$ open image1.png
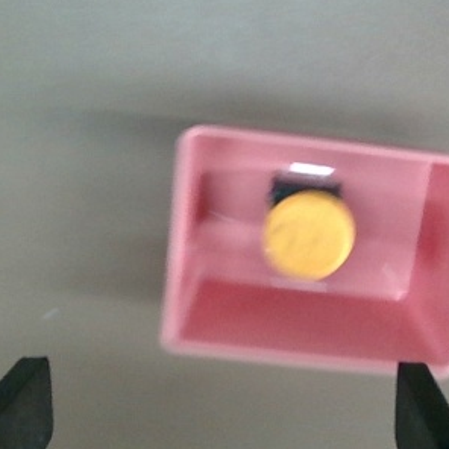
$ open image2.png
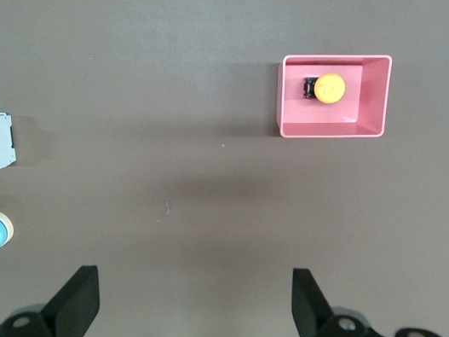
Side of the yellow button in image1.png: right.
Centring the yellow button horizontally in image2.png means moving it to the left.
